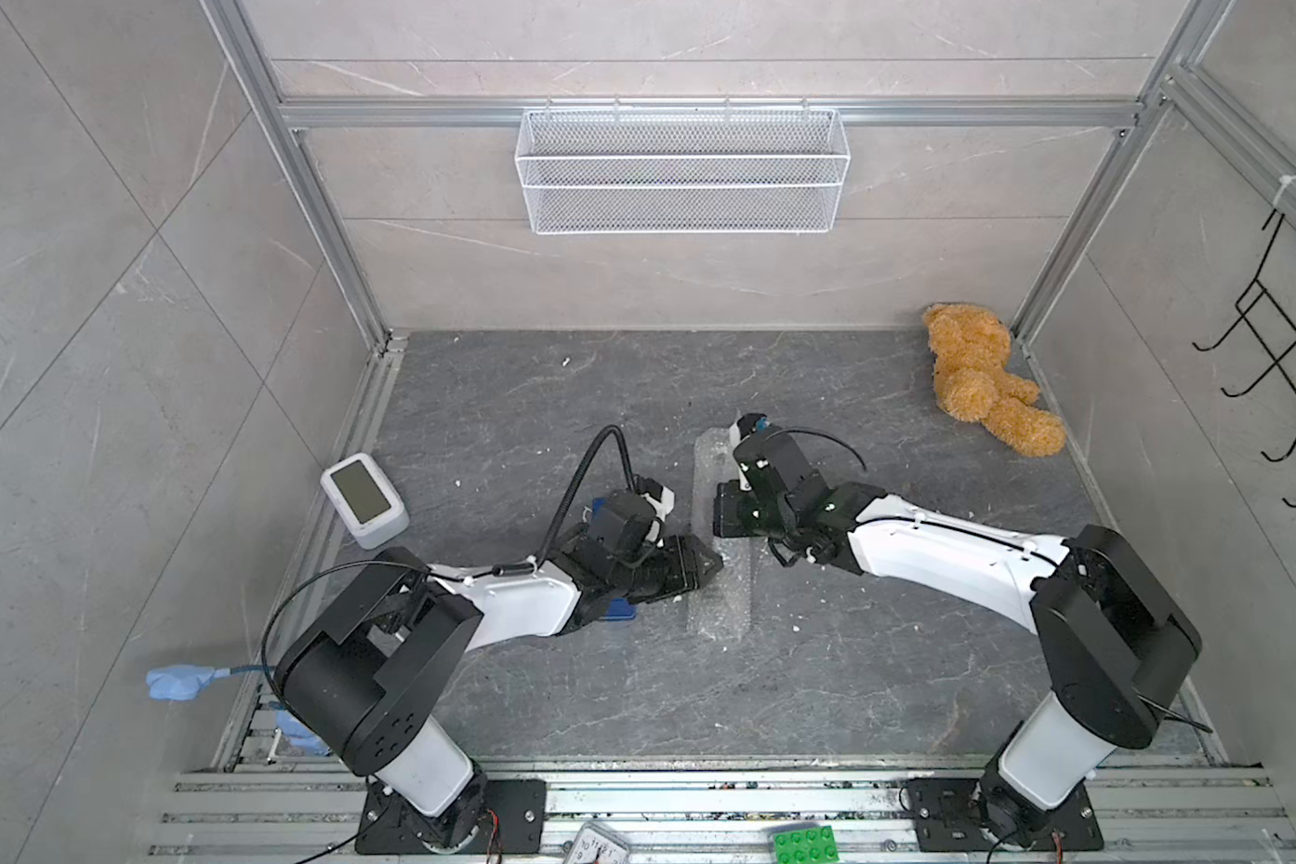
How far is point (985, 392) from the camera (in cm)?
95.0
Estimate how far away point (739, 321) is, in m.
1.253
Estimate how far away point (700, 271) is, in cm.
117.1
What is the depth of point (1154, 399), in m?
0.953
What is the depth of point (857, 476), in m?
1.047
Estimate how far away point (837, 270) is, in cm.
117.0
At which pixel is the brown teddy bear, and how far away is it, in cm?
(970, 344), 110.3 cm
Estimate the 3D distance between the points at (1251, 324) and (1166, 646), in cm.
52.1
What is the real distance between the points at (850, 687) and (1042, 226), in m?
0.785
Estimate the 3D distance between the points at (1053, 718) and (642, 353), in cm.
82.1
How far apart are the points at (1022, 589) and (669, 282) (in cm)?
82.1
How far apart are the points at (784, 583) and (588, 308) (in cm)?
60.2
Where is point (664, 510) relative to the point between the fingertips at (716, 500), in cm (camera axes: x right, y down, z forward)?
-6.9, 0.6, -3.7
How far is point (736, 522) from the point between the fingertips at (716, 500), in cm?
10.2
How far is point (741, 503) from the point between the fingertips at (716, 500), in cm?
11.0
